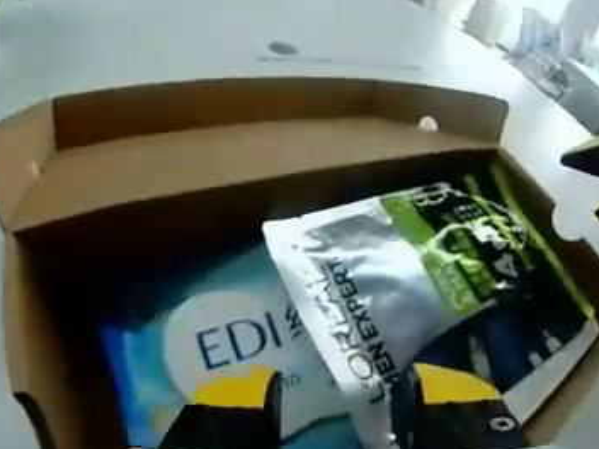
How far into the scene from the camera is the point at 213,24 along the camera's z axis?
481 millimetres

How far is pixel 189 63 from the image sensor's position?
0.384m

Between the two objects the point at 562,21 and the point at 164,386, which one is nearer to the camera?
the point at 164,386

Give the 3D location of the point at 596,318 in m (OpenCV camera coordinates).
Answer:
(0.191, 0.066, 0.170)

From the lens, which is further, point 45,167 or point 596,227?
point 596,227

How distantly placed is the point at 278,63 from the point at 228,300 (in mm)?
356

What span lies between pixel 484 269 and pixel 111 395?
0.187 m

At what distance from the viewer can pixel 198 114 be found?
10.63 inches

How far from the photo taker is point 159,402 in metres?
0.133

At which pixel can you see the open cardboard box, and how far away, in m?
(45, 172), 0.171 m

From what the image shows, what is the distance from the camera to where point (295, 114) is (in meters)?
0.313

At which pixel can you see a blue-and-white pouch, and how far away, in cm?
(213, 351), 14.8 cm

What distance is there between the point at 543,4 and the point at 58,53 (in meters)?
5.145

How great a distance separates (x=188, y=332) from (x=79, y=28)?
523 mm

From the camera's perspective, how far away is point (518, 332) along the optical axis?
0.479 feet

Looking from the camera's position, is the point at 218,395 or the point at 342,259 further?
the point at 342,259

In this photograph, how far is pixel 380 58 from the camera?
0.519 meters

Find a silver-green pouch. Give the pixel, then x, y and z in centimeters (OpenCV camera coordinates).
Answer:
(409, 272), at (5.0, 2.3, 15.9)

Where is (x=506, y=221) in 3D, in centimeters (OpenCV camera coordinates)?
(12.2, -0.1, 18.9)

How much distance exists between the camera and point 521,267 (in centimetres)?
16.9
